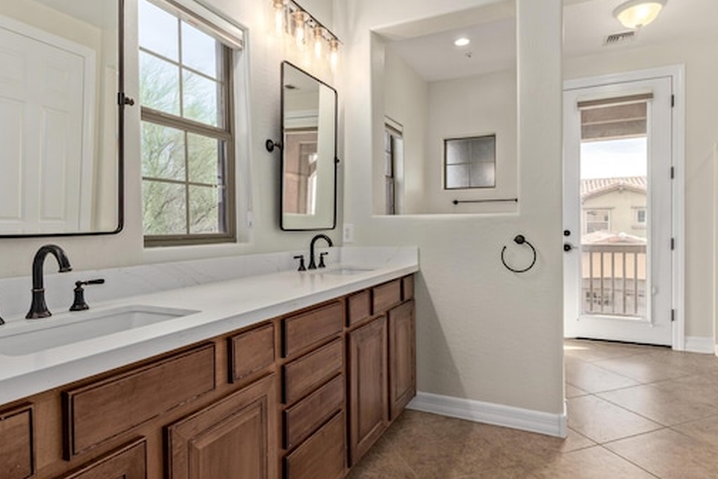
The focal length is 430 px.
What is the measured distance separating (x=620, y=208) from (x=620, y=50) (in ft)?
4.78

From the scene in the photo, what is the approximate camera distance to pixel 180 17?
6.12 ft

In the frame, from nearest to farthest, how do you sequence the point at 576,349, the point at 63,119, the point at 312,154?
1. the point at 63,119
2. the point at 312,154
3. the point at 576,349

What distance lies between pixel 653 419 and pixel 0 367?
9.86 feet

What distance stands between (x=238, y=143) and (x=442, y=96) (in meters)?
3.30

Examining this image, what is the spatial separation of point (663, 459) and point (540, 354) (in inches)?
27.4

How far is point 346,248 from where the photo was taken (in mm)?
2865

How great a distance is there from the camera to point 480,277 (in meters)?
2.50

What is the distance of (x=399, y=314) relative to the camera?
2.37 metres

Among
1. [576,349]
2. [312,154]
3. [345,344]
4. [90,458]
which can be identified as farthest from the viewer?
[576,349]

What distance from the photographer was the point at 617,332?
406cm

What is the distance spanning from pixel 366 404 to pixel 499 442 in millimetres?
819

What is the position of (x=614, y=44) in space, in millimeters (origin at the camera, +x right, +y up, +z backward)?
(2291, 1744, -3750)

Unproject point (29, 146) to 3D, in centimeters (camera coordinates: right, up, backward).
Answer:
(-97, 28, -128)

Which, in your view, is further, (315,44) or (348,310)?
(315,44)

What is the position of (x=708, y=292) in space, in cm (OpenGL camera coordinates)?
(304, -46, -368)

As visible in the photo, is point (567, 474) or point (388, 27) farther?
point (388, 27)

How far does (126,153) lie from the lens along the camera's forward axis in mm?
1565

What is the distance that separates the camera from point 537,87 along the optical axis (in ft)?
7.54

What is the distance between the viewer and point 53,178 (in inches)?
53.1

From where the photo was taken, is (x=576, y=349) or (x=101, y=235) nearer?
(x=101, y=235)

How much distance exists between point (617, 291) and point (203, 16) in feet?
13.4

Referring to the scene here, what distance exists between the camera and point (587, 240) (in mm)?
4114
